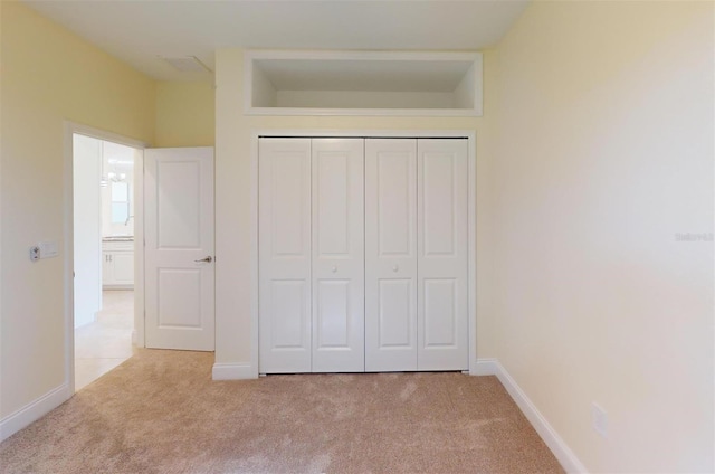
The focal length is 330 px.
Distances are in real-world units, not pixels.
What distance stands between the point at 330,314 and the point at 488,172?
182 cm

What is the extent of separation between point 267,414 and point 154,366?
56.8 inches

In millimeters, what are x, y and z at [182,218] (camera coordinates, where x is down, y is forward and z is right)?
(-184, 3279, -1748)

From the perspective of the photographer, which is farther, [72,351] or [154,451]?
[72,351]

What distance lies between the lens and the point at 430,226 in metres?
2.81

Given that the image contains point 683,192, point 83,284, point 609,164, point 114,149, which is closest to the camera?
point 683,192

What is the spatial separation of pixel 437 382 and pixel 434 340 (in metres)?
0.34

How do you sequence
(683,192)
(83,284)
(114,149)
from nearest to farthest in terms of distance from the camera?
(683,192), (83,284), (114,149)

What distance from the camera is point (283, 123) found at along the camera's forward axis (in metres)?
2.75

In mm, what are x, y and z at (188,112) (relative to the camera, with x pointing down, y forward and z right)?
(-1307, 3441, -1776)

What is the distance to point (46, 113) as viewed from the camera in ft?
7.50

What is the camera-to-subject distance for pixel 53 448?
6.33ft

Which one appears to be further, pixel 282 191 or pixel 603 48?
pixel 282 191

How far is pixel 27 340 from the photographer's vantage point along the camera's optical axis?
218 cm

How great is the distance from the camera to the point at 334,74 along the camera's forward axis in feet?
9.60

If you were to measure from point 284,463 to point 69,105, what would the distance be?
2.92 metres

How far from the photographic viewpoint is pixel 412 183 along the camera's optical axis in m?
2.79

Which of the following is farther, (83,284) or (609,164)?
(83,284)

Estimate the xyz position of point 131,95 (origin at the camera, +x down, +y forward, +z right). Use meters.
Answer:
(-1.34, 3.11, -2.14)

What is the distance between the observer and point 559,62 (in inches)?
72.4

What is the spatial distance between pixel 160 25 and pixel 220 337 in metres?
2.42

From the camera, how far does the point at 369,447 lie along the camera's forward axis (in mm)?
1933

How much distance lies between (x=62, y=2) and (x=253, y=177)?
5.20 ft
